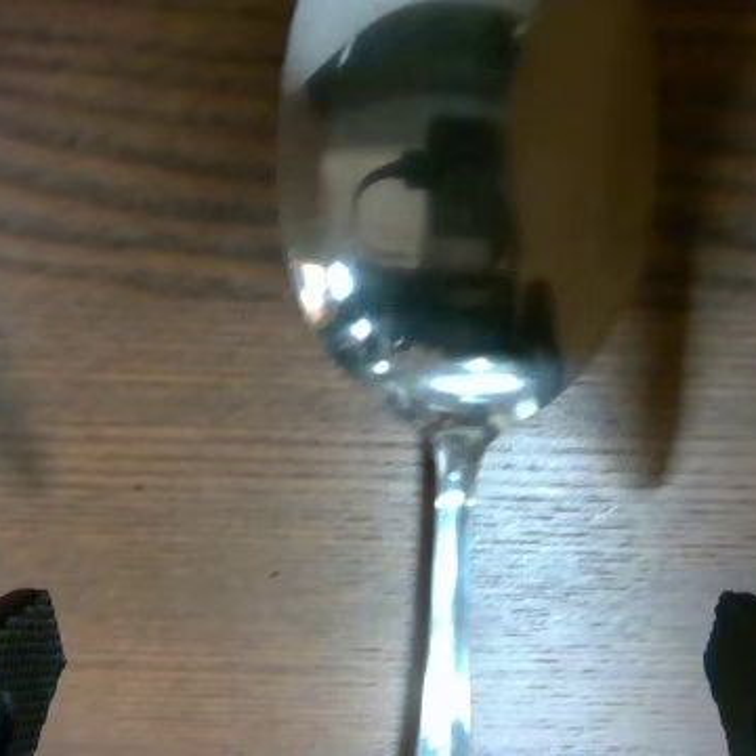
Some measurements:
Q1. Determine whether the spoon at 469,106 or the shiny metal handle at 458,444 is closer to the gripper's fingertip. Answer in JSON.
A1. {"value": "shiny metal handle"}

